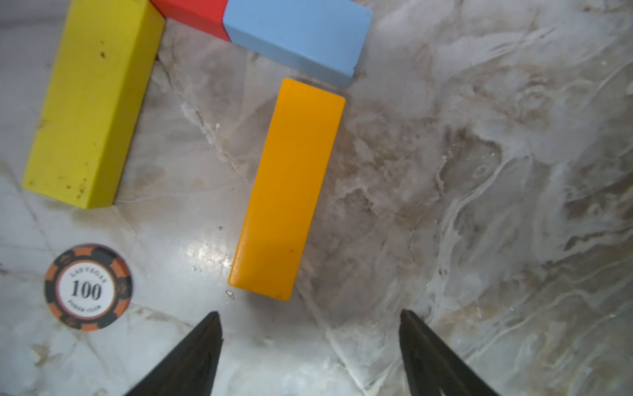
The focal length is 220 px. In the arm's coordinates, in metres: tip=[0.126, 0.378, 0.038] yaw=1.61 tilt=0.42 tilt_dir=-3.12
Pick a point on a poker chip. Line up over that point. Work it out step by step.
Poker chip: at (88, 287)
Spot straight below the gripper: (313, 297)
Gap right in the image ≈ -0.112 m
Gap up in the image ≈ 0.007 m
Image right, in the arm's axes = (cos(yaw), sin(yaw)) = (cos(1.61), sin(1.61)) = (-0.039, 0.999)
Image up, in the arm's axes = (-sin(yaw), cos(yaw)) = (-0.999, -0.039)
Move = gap right · image right + gap up · image up = -0.112 · (-0.039, 0.999) + 0.007 · (-0.999, -0.039) = (-0.003, -0.112) m
New position = tip + move = (0.126, 0.378) + (-0.003, -0.112) = (0.123, 0.266) m
Distance to move = √((-0.003)² + (-0.112)²) = 0.112 m
Lined up to begin with (within 0.02 m)? 0.112 ≥ 0.02, so no
